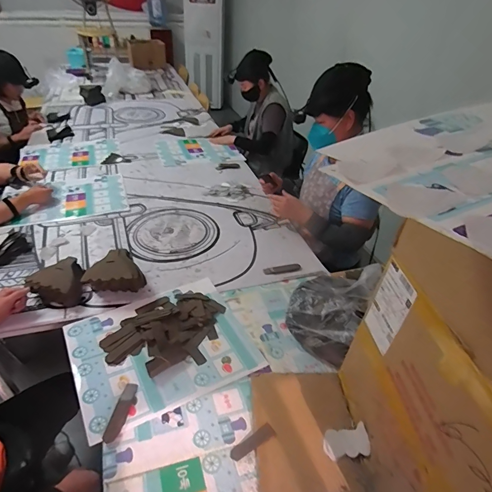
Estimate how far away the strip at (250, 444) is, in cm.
74.5
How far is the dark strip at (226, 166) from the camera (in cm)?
179.7
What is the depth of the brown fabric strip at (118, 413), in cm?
78.7
